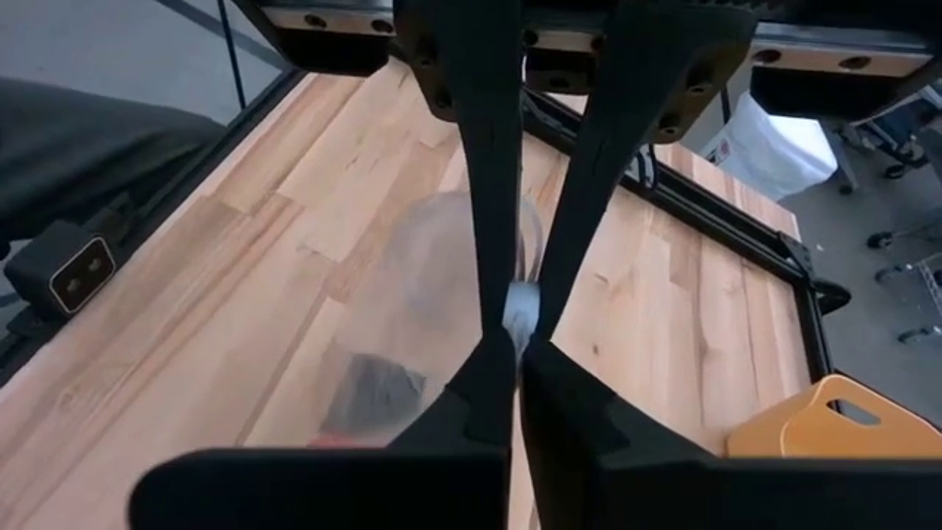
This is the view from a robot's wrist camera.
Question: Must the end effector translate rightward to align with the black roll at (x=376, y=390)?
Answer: nope

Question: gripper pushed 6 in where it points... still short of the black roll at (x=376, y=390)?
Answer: yep

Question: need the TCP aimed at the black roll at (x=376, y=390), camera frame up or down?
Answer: down

